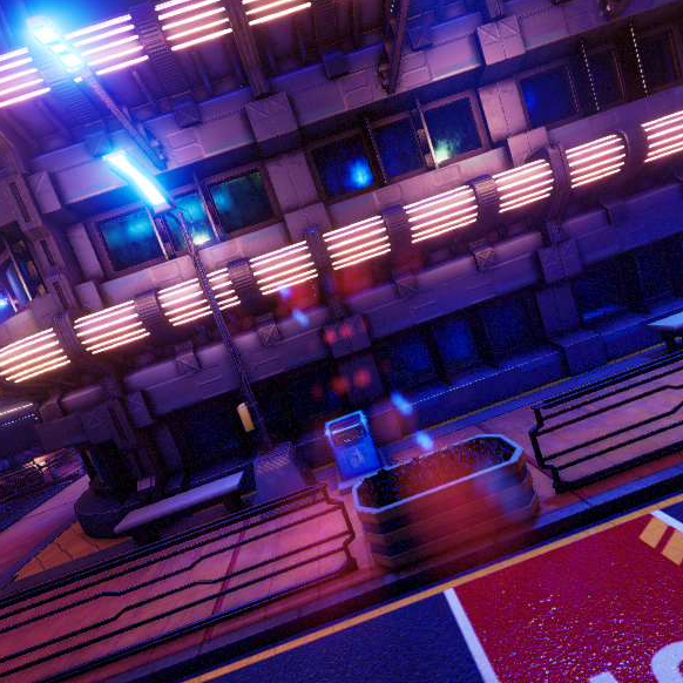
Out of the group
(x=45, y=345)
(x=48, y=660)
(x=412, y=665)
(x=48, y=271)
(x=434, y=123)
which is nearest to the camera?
(x=412, y=665)

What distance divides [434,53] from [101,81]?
6.33m

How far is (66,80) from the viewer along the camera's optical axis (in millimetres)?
6938

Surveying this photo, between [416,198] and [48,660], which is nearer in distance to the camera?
[48,660]

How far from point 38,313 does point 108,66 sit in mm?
4881

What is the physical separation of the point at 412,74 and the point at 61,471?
23.6 metres

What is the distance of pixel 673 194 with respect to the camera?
8.53 m

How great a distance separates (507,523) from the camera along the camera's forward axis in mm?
4483

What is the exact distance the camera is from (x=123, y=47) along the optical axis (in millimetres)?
6920

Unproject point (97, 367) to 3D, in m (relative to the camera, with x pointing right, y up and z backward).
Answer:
(-4.84, -0.54, -7.49)

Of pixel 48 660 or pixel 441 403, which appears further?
pixel 441 403

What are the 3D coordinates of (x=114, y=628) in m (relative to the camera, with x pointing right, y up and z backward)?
(-3.27, -4.14, -5.29)

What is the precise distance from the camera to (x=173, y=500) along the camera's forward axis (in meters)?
7.43

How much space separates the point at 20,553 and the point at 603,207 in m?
16.6

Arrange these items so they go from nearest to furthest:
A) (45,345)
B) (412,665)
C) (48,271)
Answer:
1. (412,665)
2. (45,345)
3. (48,271)

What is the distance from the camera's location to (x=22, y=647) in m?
5.59

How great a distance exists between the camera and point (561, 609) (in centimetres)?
354

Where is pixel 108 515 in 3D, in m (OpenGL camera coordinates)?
(-5.25, -3.95, -8.37)

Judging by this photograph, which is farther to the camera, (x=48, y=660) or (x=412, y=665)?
(x=48, y=660)

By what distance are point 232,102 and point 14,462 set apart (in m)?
33.3

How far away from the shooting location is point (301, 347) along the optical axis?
826 cm

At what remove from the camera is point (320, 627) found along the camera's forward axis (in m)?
4.30

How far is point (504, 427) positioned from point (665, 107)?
7.97 metres
